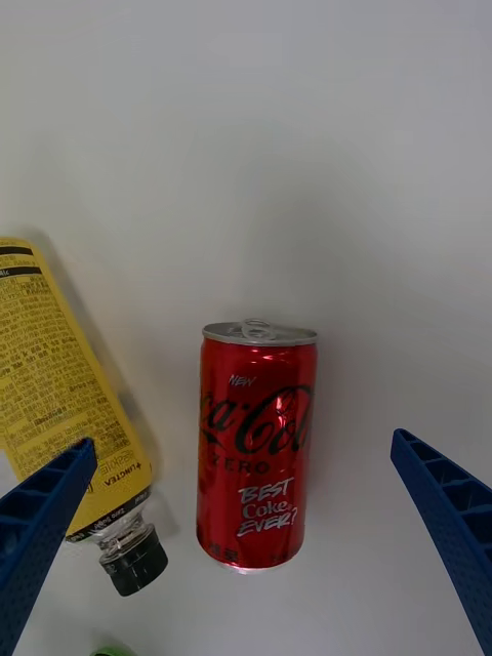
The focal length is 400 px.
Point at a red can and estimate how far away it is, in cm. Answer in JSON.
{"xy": [256, 395], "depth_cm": 15.9}
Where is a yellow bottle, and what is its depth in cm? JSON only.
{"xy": [50, 385], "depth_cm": 20.3}
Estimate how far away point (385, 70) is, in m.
0.174
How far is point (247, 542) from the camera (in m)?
0.168
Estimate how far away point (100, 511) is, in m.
0.197
